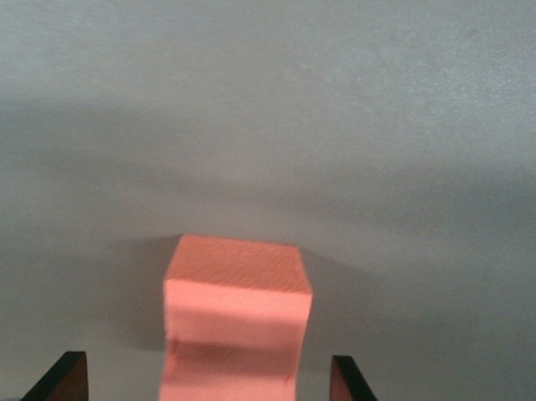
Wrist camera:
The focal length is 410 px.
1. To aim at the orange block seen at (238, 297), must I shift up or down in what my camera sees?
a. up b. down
a. up
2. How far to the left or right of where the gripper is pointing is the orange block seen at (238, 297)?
1.1 centimetres to the right
